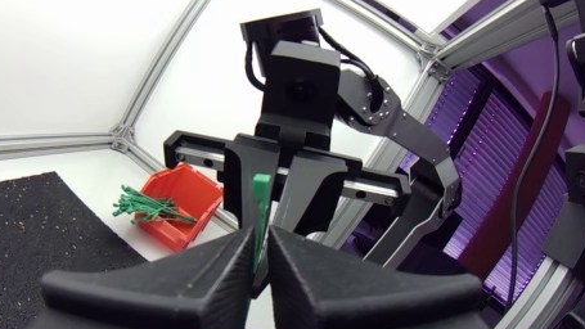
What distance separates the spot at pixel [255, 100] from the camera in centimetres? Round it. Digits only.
83
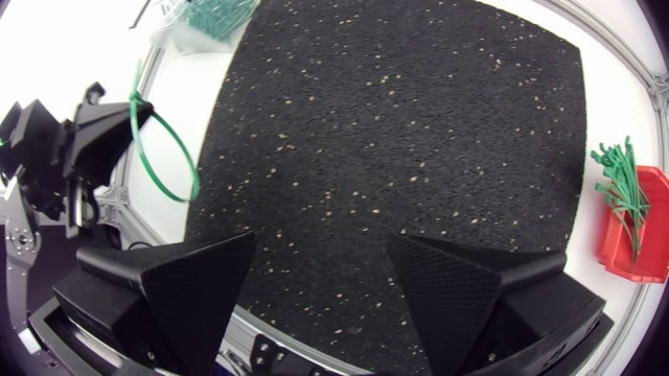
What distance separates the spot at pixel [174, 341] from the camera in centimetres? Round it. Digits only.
4
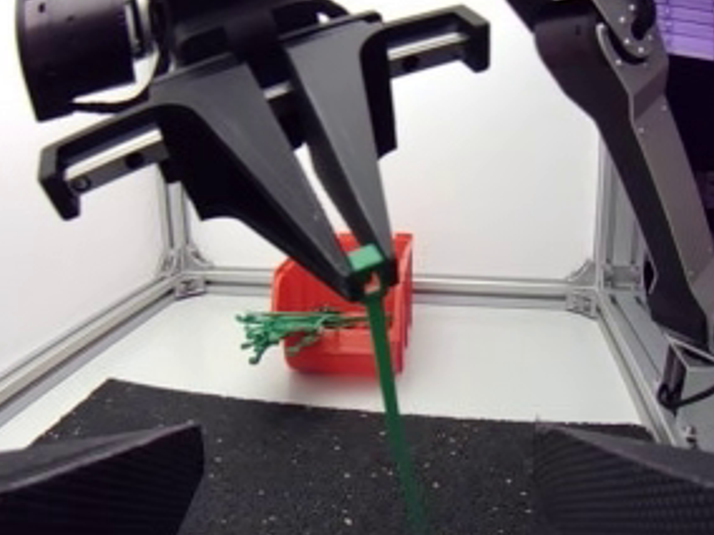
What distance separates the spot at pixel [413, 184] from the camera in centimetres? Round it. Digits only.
88
